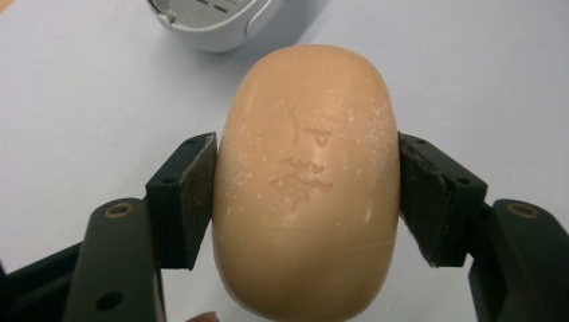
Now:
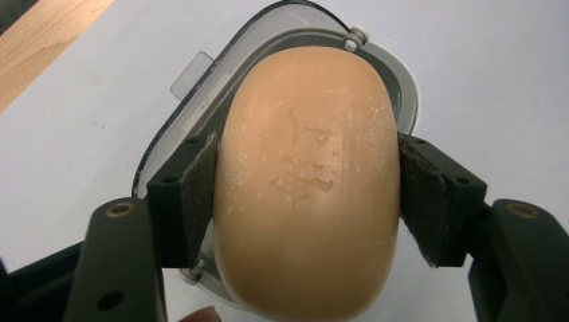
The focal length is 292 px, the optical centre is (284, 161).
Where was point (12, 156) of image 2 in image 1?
[53, 0]
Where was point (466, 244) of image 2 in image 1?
on the gripper
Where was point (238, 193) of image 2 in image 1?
moved
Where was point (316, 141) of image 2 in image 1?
moved
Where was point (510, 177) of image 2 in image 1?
[413, 13]
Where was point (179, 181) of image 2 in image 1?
on the gripper
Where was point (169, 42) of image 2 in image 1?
out of view
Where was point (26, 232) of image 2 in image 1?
[59, 48]
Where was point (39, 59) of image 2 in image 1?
out of view
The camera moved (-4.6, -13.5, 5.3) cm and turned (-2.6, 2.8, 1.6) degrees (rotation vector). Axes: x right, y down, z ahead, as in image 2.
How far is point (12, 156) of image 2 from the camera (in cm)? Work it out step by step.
Match in image 1: (53, 0)
Lens distortion: small
With the camera's turn undone = (53, 0) rotated by (2.6, -2.8, -1.6) degrees = (17, -18)
Parallax in y = -18 - 156 = -174 px
Pixels from centre = -18 - 161 = -179 px
Depth = (focal length * move down - pixels from centre * move ahead) / parallax = (292 * (-13.5) - (-179) * 5.3) / (-174) = (-3942 - (-948.7)) / (-174) = -2993.3 / (-174) = 17.2 cm
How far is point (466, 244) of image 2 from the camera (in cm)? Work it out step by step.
Match in image 1: it moves with the camera, so can't triangulate
Estimated depth ~ 7.6 cm
